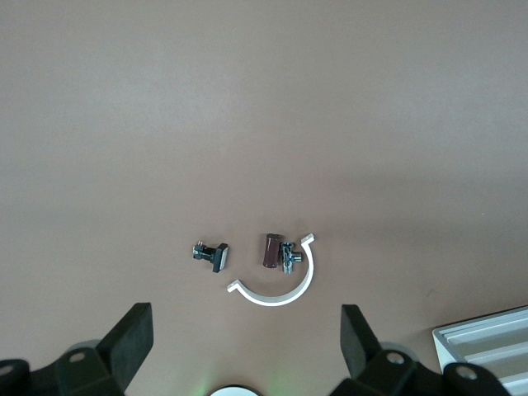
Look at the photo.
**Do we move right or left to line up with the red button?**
For the red button, it's right.

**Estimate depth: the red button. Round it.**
About 61 cm from the camera.

